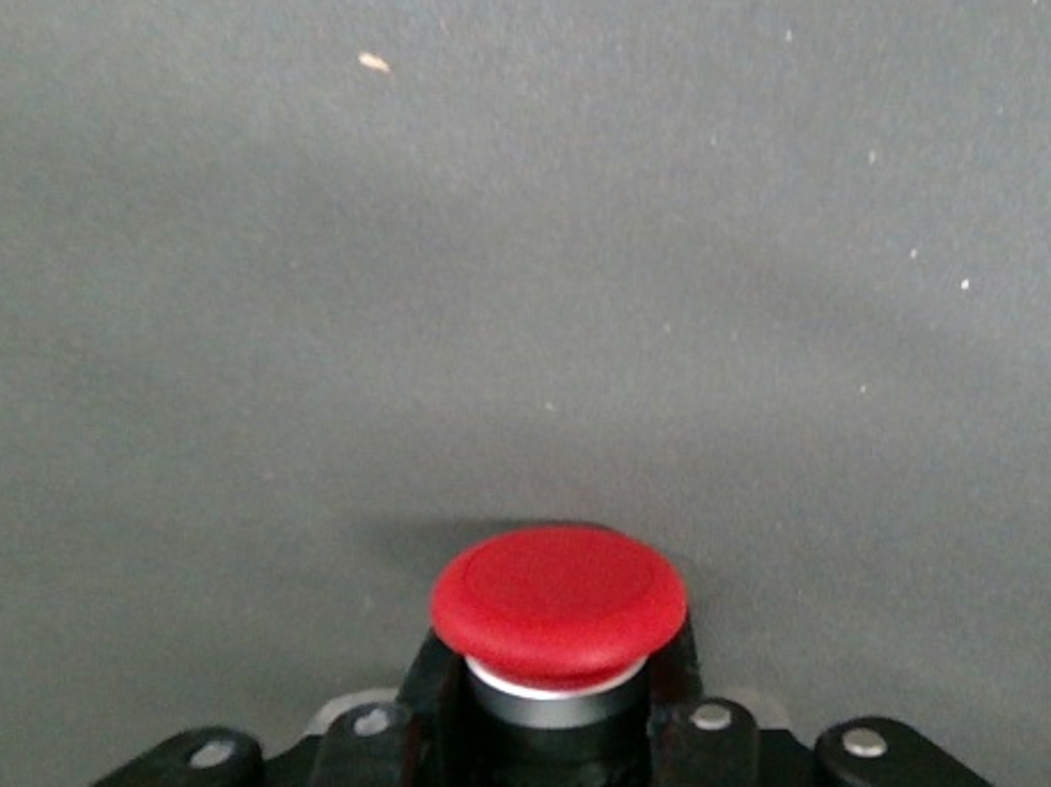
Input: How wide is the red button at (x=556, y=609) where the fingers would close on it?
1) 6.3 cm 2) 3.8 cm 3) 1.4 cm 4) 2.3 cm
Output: 2
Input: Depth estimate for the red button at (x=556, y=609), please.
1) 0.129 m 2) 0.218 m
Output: 1
